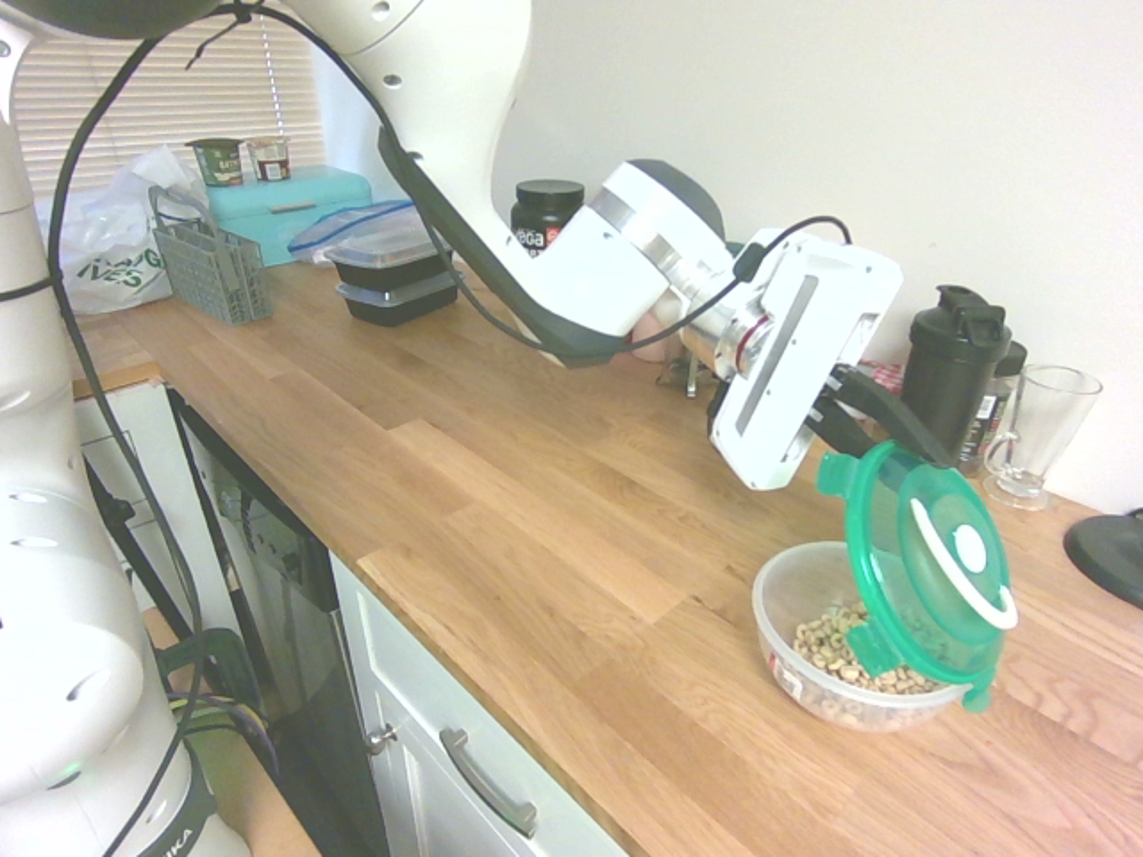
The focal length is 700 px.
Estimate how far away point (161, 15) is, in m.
0.247
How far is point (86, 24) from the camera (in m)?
0.245
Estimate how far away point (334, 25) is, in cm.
35.2
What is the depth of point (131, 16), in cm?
24.2
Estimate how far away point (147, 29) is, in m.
0.253
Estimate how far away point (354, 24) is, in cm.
34.8
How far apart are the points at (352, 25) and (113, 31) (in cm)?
12.6
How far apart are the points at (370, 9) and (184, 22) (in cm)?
10.6
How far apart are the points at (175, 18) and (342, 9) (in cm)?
11.0
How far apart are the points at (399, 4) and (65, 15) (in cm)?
14.9
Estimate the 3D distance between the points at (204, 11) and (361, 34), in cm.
10.6
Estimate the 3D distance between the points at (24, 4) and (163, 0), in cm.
4.8
